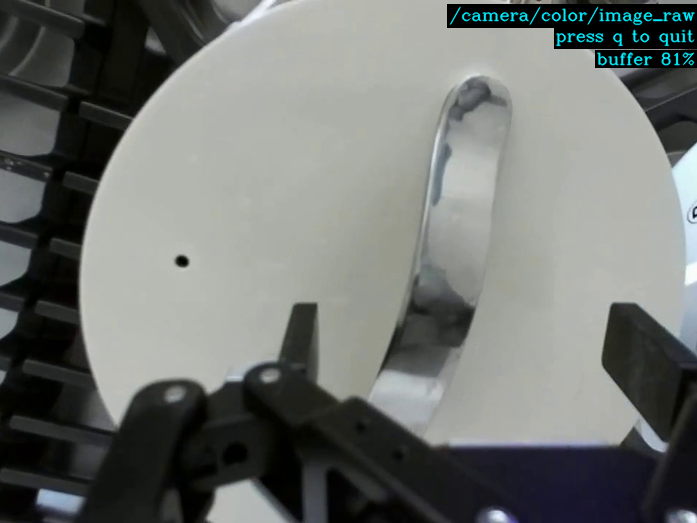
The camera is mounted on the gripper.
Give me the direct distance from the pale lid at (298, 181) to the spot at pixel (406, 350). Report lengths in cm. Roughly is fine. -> 6 centimetres
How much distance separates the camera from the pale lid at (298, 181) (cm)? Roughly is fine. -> 16 centimetres
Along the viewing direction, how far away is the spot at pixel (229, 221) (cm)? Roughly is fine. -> 16 centimetres
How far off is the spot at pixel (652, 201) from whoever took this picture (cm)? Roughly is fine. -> 17 centimetres
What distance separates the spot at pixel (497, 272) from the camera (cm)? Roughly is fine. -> 17 centimetres
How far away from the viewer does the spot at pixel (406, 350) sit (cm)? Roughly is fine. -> 16 centimetres
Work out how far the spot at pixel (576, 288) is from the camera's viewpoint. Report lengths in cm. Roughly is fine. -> 18 centimetres
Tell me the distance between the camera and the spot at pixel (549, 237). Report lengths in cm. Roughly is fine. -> 17 centimetres
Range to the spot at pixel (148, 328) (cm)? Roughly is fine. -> 17 centimetres
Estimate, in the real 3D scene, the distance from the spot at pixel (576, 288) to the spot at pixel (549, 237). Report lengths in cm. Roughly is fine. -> 2 centimetres
